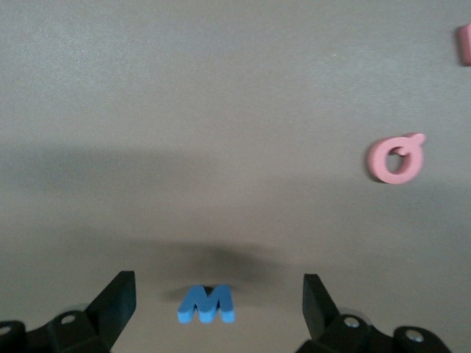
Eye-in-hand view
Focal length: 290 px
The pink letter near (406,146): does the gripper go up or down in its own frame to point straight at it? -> up
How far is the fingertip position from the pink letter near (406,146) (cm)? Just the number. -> 14.9
